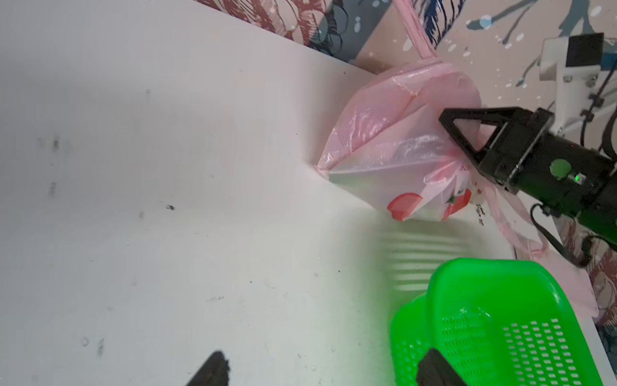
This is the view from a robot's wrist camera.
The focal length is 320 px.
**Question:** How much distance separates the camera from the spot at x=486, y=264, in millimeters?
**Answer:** around 336 mm

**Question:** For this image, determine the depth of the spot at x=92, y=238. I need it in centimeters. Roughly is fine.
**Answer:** around 26 cm

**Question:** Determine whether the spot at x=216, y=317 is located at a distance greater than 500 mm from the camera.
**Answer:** no

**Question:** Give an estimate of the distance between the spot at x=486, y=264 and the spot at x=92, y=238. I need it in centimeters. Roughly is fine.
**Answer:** around 37 cm

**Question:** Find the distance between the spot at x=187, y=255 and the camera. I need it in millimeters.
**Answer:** around 287 mm

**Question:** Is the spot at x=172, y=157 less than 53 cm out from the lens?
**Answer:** yes

